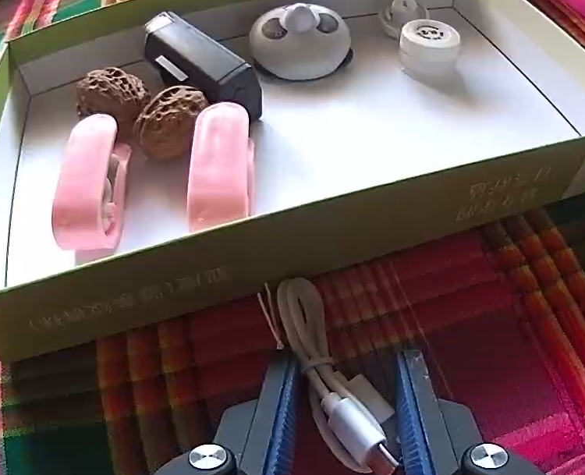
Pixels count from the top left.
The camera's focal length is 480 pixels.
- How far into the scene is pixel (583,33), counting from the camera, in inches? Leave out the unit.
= 9.4
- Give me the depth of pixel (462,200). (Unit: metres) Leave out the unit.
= 0.135
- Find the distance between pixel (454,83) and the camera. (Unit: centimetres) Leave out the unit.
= 20.0
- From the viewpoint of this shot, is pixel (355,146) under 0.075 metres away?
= no
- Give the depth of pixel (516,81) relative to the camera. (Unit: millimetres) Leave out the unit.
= 200
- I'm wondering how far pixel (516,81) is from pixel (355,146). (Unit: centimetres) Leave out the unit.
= 9.3
